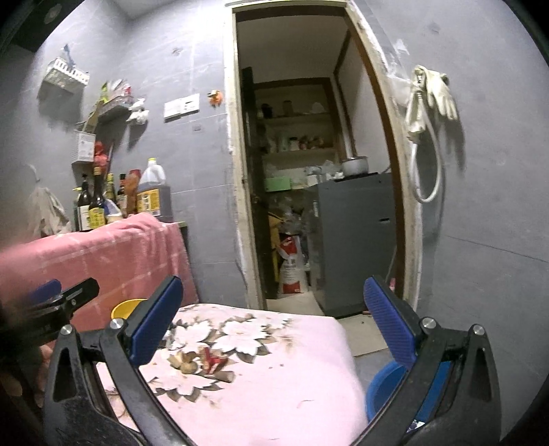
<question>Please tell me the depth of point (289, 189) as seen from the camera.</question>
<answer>193.7 cm</answer>
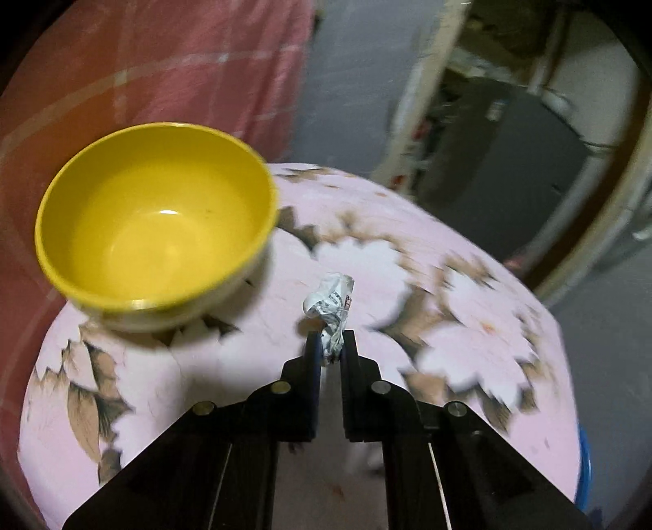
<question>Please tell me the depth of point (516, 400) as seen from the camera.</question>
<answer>13.5 cm</answer>
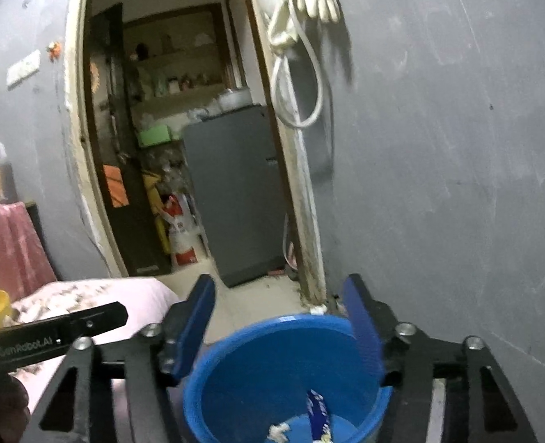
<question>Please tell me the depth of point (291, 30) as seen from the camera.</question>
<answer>59.5 cm</answer>
